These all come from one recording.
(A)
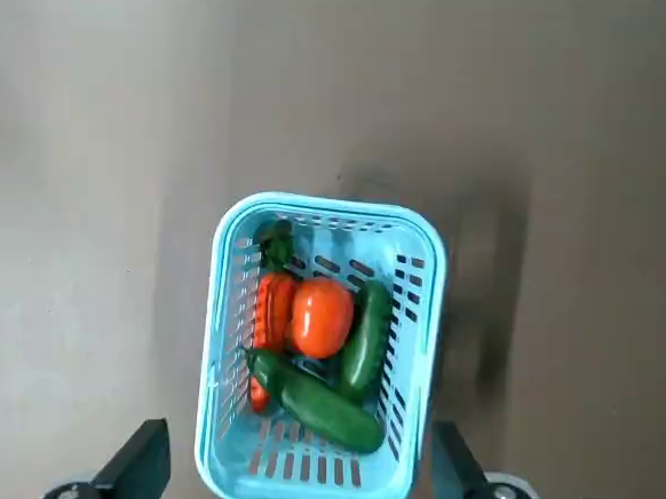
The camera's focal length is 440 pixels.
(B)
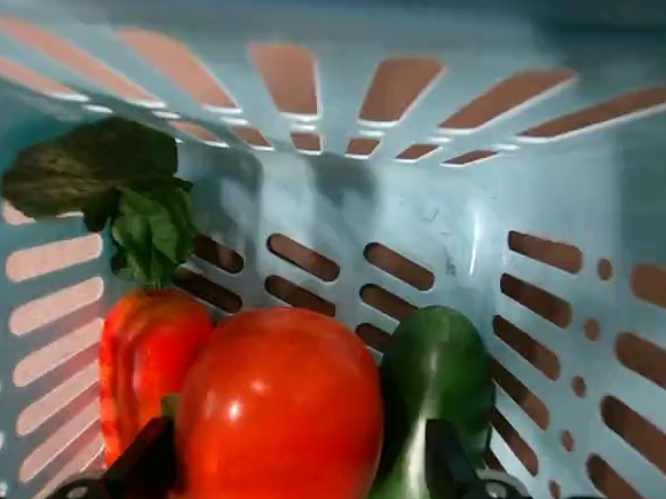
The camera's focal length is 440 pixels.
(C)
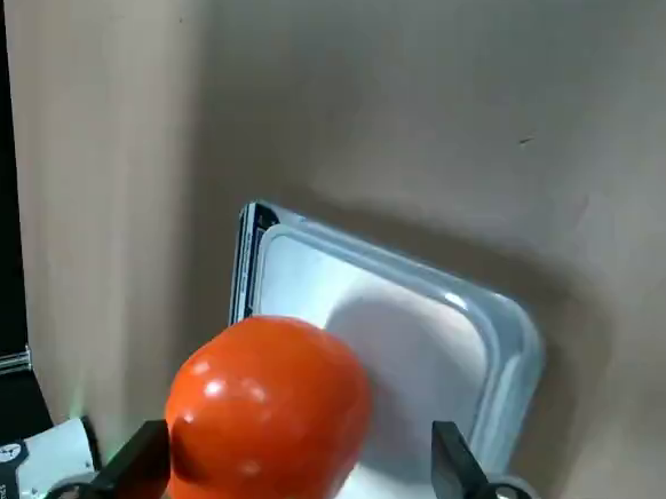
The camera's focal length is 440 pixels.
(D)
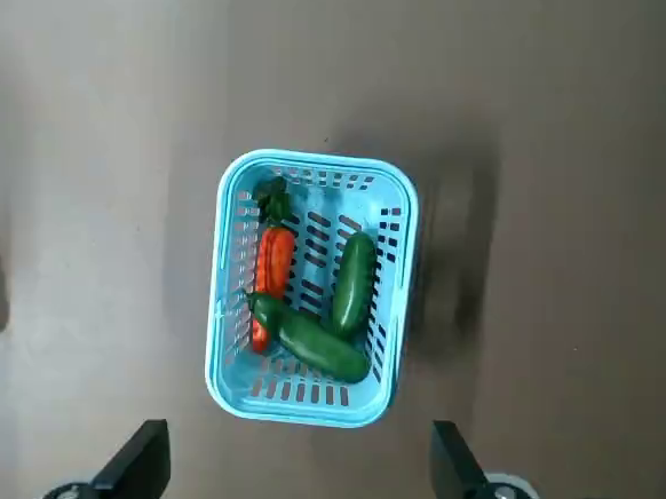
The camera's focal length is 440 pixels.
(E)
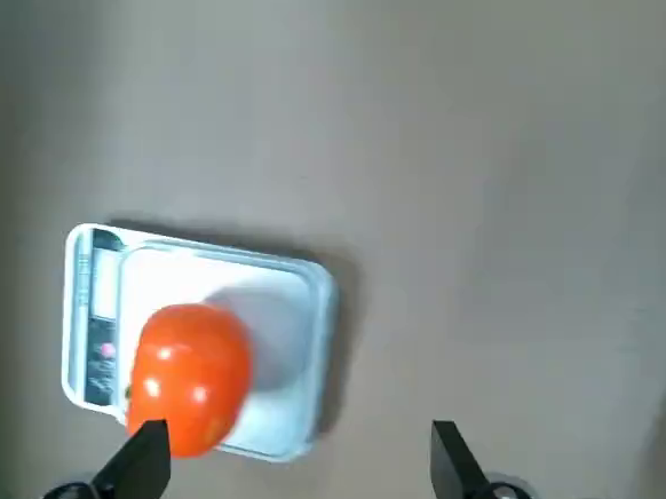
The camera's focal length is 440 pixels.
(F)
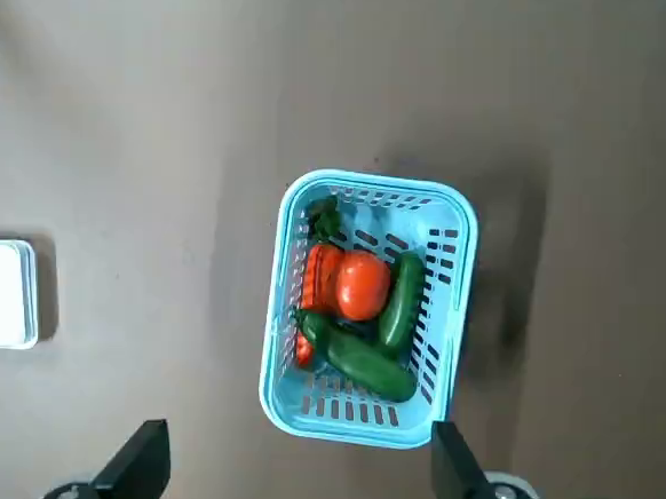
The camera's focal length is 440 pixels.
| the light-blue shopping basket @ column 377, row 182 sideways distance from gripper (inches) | right by 2.2 |
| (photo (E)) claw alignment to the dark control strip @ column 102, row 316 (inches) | left by 6.3 and up by 0.0 |
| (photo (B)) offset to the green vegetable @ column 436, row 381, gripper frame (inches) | right by 1.9, up by 0.5 and forward by 0.3 |
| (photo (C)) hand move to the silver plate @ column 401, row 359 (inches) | right by 1.5, up by 0.6 and forward by 1.1 |
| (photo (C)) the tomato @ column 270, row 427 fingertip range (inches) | 0.8 |
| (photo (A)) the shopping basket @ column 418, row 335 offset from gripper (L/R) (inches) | right by 3.5 |
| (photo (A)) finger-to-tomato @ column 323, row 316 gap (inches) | 12.0 |
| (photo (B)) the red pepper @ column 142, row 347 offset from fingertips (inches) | left by 2.2, up by 1.1 and forward by 0.0 |
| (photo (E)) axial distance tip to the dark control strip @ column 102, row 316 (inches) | 6.8 |
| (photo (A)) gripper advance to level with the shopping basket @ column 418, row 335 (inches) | 9.5 |
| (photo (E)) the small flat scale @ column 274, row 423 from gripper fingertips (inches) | 6.4 |
